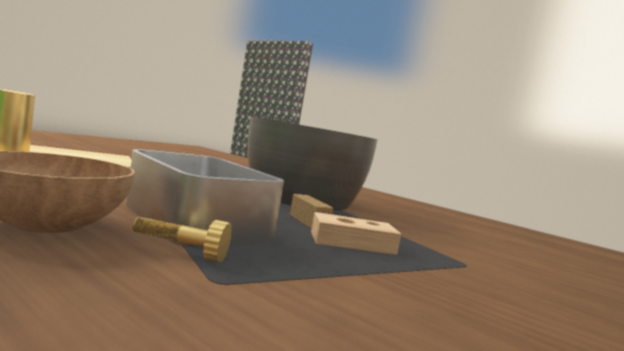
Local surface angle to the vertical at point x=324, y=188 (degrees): 19 degrees
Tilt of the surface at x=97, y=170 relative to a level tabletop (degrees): 82 degrees
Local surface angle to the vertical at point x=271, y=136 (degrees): 3 degrees
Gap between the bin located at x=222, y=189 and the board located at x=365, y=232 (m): 0.034 m
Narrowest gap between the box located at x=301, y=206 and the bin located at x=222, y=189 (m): 0.050 m
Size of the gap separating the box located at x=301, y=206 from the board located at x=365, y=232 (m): 0.005 m
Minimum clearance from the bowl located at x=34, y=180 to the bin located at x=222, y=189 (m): 0.014 m
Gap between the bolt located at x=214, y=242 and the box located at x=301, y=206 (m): 0.115 m
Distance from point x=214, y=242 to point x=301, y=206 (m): 0.157 m
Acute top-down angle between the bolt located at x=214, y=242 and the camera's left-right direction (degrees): 6 degrees
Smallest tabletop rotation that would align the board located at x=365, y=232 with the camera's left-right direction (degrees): 7 degrees
